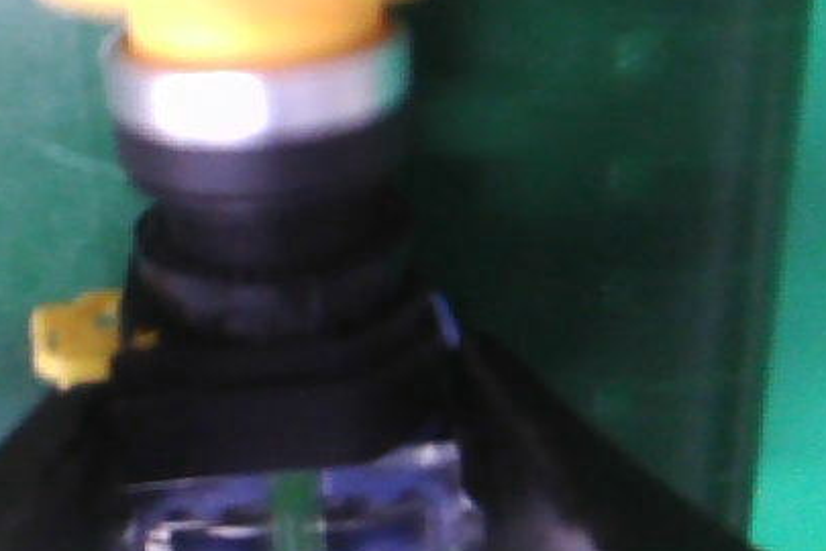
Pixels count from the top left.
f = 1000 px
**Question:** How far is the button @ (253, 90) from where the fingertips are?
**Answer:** 0.052 metres

